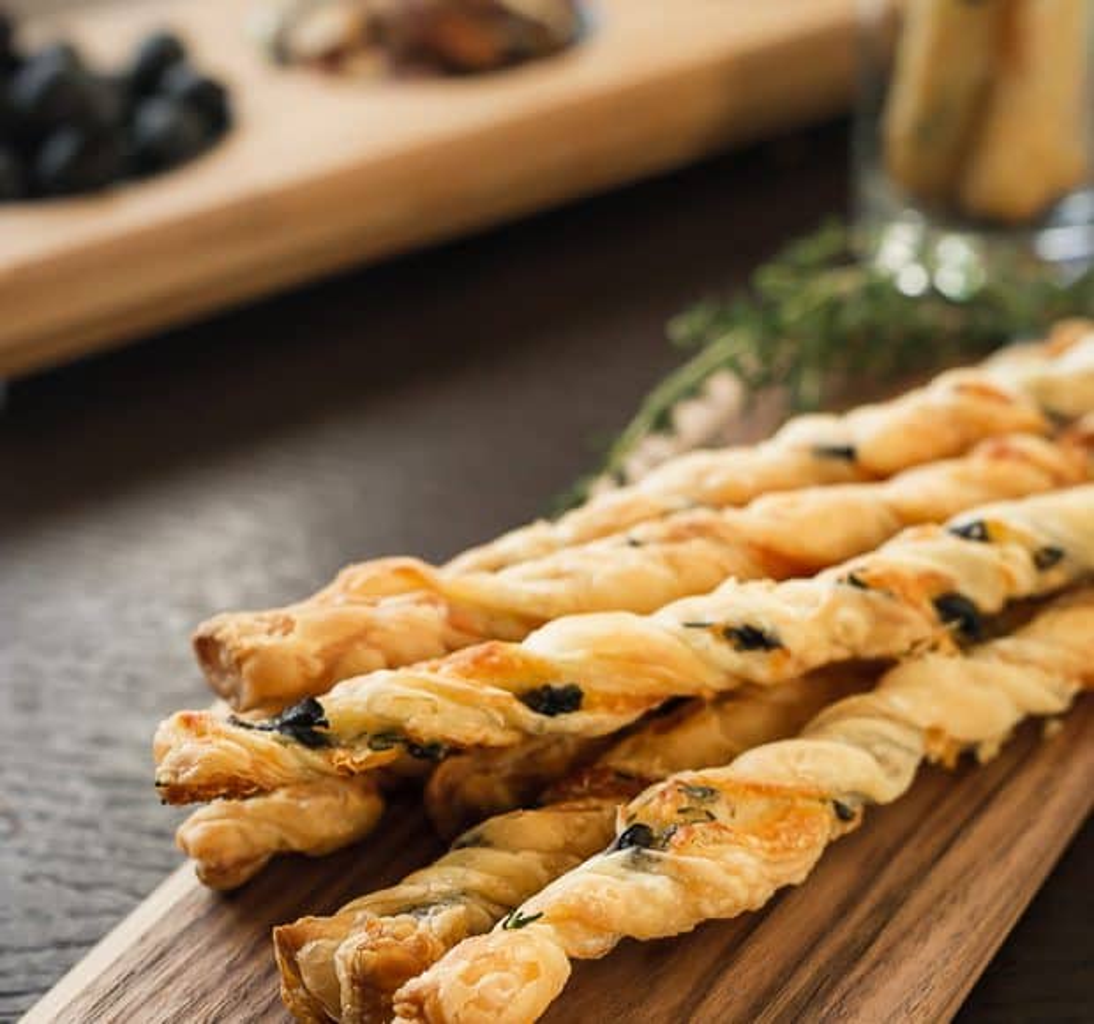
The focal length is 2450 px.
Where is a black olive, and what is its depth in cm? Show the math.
Position in the image: (295, 724)
Edge pixels: (232, 722), (329, 724)
Size in the image = sqrt((329 - 232)^2 + (724 - 722)^2) = 97 px
Physical size: about 1.9 cm
Depth = focal length * physical size / size in the image = 2450 * 1.9 / 97 = 48.0 cm
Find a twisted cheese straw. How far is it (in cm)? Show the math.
Position in the image: (277, 827)
Edge pixels: (186, 853), (382, 798)
Size in the image = sqrt((382 - 186)^2 + (853 - 798)^2) = 204 px
Physical size: about 4.2 cm
Depth = focal length * physical size / size in the image = 2450 * 4.2 / 204 = 50.4 cm
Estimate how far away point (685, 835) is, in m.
0.474
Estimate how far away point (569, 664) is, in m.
0.496
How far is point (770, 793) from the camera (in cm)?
49.0
